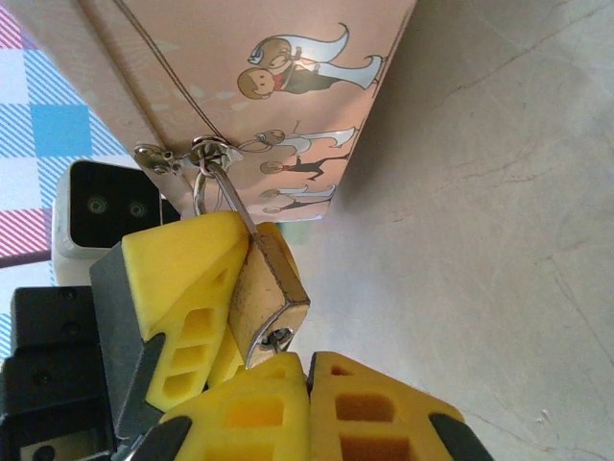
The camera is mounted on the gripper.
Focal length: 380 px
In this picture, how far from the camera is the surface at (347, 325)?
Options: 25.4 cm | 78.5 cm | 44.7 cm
25.4 cm

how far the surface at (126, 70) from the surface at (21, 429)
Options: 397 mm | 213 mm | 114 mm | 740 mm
114 mm

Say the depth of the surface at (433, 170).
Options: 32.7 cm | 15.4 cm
15.4 cm

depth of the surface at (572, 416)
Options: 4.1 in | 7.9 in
4.1 in

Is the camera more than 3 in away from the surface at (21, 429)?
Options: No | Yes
Yes

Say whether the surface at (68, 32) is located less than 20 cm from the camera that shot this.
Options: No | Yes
Yes

